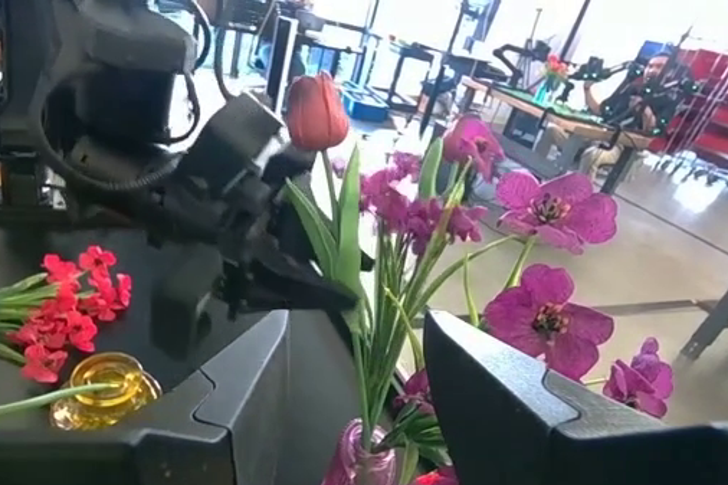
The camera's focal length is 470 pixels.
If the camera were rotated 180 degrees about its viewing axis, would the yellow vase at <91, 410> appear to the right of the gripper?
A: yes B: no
A
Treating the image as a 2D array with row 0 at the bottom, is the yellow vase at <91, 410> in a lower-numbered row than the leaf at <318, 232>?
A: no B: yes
B
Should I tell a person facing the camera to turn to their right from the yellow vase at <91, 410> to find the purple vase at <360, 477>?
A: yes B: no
B
